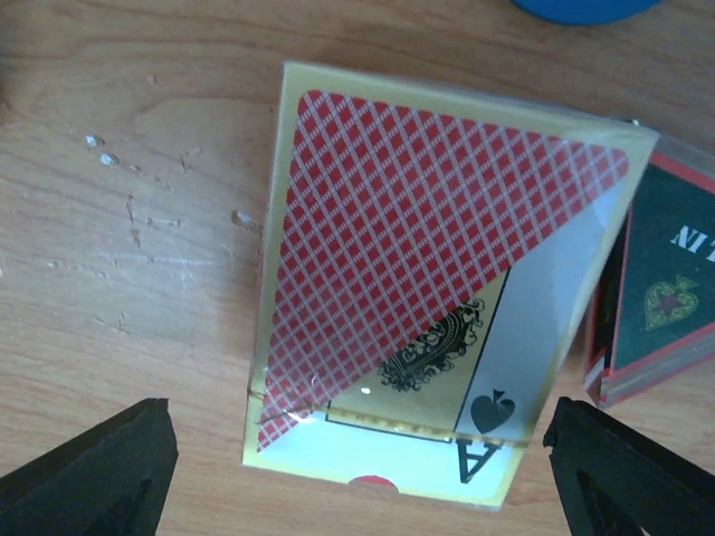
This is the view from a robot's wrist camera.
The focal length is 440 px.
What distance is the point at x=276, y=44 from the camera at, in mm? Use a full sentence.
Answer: From the viewpoint of this photo, the point at x=276, y=44 is 88 mm away.
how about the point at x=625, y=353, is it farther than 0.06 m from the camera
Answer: yes
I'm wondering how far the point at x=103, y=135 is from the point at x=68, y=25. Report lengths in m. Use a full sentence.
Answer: A straight line from the point at x=68, y=25 to the point at x=103, y=135 would be 0.022 m long.
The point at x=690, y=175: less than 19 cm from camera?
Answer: yes
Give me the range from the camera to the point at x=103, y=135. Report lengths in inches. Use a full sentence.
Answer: The point at x=103, y=135 lies at roughly 3.8 in from the camera.
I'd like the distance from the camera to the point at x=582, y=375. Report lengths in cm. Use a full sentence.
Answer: The point at x=582, y=375 has a depth from the camera of 11.4 cm.
